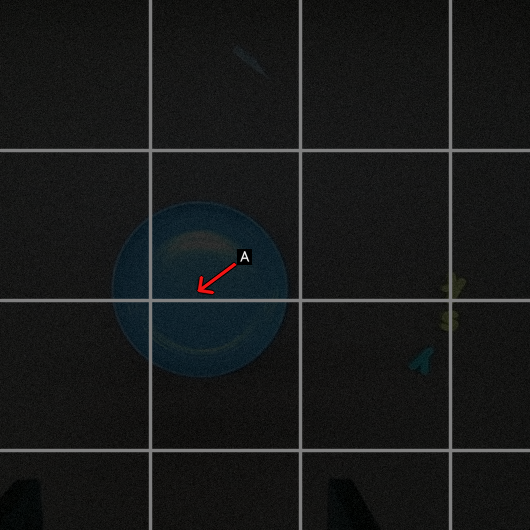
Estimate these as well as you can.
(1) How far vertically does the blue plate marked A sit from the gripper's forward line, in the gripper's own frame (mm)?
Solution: up by 46 millimeters
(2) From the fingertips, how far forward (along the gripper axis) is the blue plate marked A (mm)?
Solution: 401 millimeters
